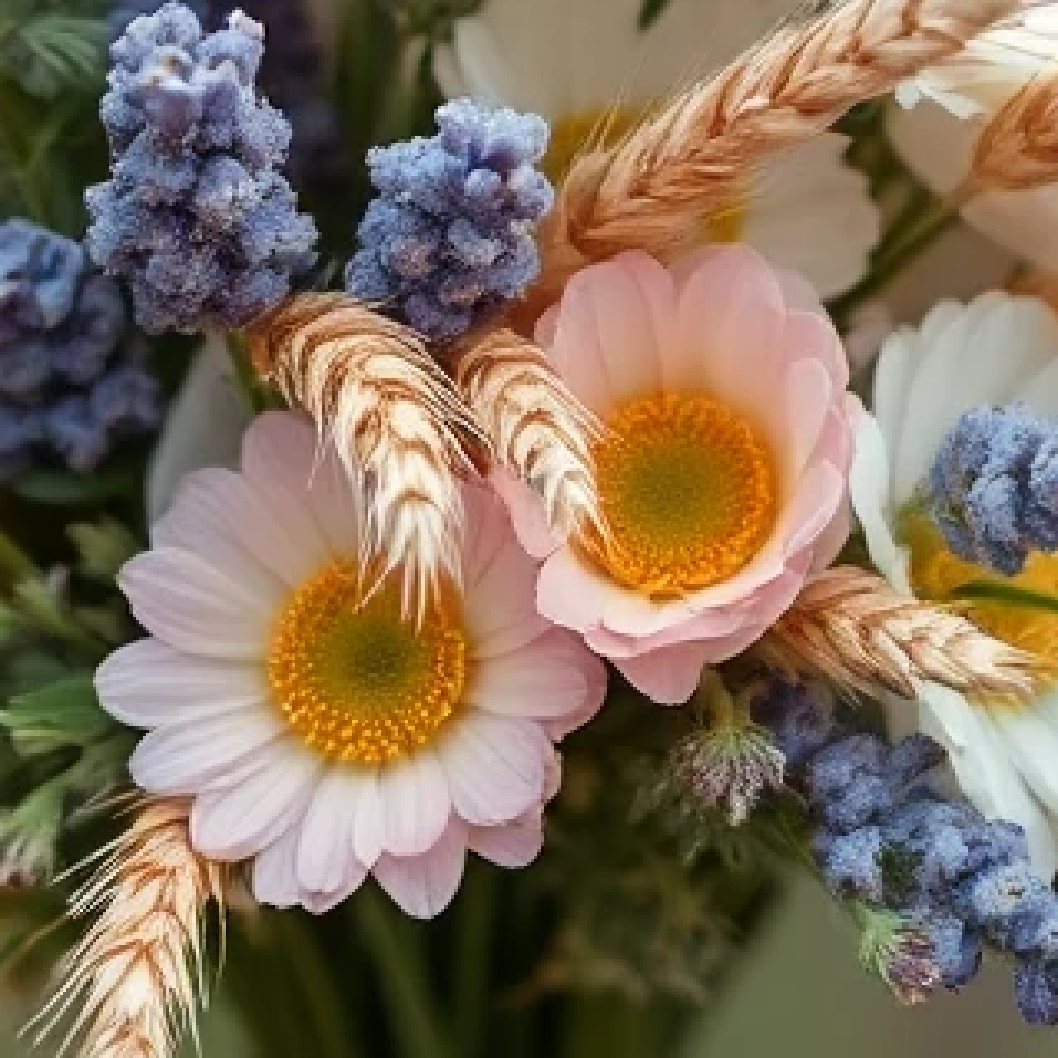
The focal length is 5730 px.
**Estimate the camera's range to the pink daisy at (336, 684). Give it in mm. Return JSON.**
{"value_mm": 582}

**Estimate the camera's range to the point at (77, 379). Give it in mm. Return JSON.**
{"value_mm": 603}

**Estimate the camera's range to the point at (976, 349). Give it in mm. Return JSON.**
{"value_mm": 596}

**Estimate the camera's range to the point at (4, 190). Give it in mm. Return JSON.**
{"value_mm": 614}

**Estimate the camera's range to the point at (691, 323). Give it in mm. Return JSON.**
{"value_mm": 588}

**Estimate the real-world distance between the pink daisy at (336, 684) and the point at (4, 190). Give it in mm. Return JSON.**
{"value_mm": 69}

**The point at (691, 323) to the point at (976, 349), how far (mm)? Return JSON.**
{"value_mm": 31}

